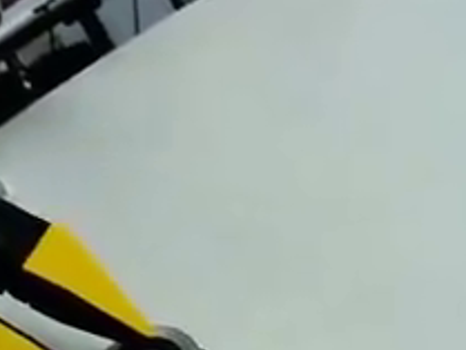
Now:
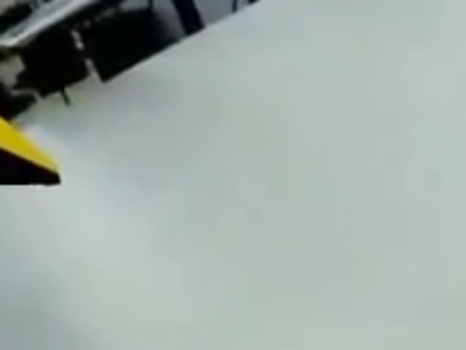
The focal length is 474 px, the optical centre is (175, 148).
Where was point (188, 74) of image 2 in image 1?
[87, 96]
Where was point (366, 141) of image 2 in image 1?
[218, 131]
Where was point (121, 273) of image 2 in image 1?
hidden
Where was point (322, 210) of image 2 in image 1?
[165, 196]
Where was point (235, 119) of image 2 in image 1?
[115, 129]
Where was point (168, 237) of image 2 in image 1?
hidden
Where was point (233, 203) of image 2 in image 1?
[96, 201]
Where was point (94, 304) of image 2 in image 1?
out of view
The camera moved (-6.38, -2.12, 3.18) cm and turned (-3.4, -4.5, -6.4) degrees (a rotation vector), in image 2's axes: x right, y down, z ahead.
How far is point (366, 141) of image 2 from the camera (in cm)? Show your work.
In image 1: (218, 131)
Lens distortion: too large to triangulate
Depth: about 27.8 cm
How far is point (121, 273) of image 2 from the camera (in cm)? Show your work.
In image 1: hidden, so can't triangulate
Depth: about 25.5 cm
